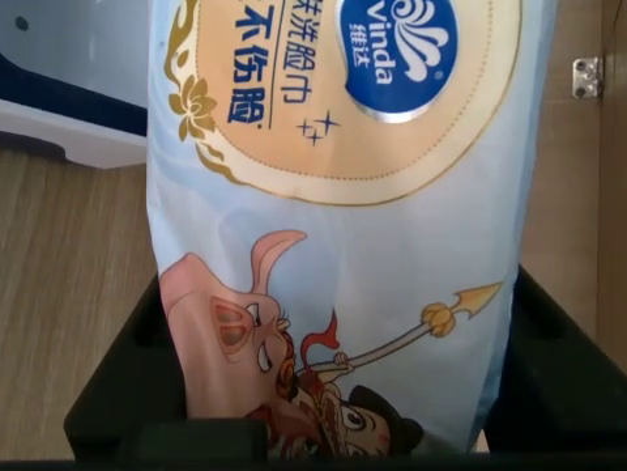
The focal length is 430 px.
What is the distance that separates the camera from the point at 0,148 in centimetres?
17.5

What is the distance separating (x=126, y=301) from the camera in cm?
24.3

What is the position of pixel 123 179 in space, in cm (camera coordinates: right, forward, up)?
(-10.9, 23.7, 3.2)

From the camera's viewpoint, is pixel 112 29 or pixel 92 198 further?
pixel 92 198

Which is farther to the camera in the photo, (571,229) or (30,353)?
(571,229)

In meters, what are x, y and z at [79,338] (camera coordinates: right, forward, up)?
(-0.123, 0.215, -0.054)

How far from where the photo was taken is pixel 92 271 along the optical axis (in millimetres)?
221

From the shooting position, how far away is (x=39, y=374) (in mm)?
197

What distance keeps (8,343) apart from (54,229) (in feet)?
0.18

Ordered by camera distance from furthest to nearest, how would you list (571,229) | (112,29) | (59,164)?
(571,229), (59,164), (112,29)

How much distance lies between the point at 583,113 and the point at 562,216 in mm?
88

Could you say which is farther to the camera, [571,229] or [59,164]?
[571,229]

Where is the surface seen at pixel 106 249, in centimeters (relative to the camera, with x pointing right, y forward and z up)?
(-11.5, 22.9, -0.8)

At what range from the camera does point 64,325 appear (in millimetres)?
208

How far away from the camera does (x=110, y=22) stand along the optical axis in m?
0.15

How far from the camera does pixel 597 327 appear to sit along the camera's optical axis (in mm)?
323

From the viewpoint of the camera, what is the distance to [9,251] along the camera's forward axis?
18.2 cm

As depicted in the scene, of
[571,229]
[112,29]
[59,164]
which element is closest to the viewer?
[112,29]

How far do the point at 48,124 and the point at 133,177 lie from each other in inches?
3.69

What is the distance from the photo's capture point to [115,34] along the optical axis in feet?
0.52

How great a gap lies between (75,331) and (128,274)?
0.143 ft

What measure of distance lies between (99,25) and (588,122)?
1.199 feet

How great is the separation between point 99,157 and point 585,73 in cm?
37.9
